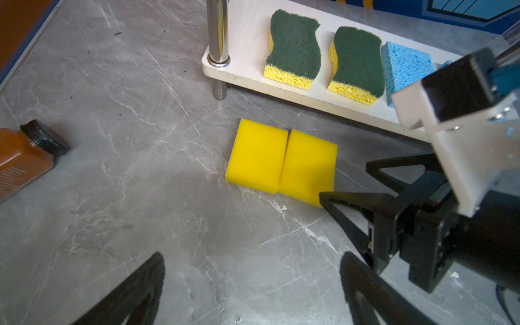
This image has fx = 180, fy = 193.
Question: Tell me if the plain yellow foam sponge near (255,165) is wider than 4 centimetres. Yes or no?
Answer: yes

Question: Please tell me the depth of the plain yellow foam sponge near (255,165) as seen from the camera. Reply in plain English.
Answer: 24.0 centimetres, roughly.

